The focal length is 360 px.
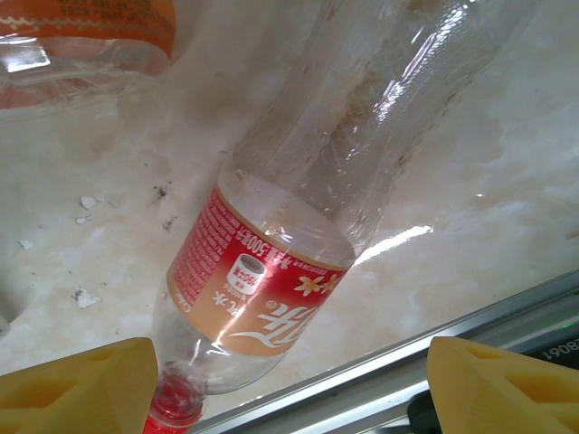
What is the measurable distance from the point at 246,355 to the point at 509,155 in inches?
5.46

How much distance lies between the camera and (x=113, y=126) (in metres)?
0.17

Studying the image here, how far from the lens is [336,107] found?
0.512ft

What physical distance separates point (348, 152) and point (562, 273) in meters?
0.12

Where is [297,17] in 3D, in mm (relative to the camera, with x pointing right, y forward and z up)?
(3, 147, 85)

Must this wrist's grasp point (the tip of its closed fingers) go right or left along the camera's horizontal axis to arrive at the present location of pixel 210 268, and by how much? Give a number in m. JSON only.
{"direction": "left", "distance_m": 0.027}

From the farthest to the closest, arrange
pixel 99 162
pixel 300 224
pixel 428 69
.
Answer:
pixel 99 162, pixel 428 69, pixel 300 224

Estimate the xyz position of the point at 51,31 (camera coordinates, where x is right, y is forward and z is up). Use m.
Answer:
(-0.063, 0.094, 0.050)

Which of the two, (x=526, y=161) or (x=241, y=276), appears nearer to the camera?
(x=241, y=276)

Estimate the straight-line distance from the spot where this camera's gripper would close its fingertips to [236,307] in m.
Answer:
0.03

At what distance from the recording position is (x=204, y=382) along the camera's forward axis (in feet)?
0.45

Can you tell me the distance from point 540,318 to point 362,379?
0.314 ft

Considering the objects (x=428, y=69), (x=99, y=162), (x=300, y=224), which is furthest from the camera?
(x=99, y=162)

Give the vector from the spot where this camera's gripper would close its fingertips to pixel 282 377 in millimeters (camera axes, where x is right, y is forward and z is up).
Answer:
(-5, 108, -54)

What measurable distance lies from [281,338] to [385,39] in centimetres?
12.7

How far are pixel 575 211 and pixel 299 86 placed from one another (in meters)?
0.14

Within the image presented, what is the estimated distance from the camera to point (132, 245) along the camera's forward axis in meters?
0.19

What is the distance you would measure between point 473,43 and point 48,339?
27.0 cm

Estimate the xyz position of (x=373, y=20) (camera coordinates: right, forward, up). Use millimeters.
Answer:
(34, 145, 82)

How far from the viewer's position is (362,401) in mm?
200

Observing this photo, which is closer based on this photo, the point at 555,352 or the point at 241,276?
the point at 241,276

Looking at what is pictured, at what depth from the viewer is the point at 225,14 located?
15.0cm

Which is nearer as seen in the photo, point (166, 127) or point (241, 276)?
point (241, 276)

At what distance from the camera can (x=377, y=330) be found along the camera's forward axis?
0.611 ft

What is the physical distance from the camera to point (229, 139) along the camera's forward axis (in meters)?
0.17

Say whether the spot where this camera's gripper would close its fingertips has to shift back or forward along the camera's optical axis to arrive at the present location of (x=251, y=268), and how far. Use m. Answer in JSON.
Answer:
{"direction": "forward", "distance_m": 0.022}

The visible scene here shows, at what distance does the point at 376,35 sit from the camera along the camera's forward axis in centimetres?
14.6
